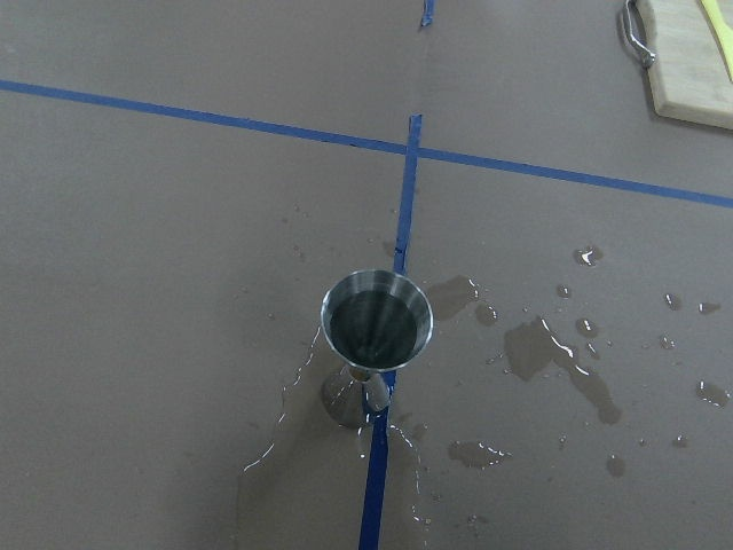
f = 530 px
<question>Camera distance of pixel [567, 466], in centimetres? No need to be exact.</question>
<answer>32 centimetres</answer>
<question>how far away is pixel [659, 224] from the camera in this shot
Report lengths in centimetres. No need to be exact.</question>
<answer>41 centimetres</answer>
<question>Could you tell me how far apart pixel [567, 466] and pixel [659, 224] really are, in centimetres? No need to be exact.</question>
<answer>21 centimetres</answer>
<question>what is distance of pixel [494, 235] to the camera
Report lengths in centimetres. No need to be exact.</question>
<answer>39 centimetres</answer>
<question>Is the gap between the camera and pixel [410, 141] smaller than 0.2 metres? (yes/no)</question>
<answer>no</answer>
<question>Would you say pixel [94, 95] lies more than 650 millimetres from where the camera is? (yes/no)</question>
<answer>no</answer>
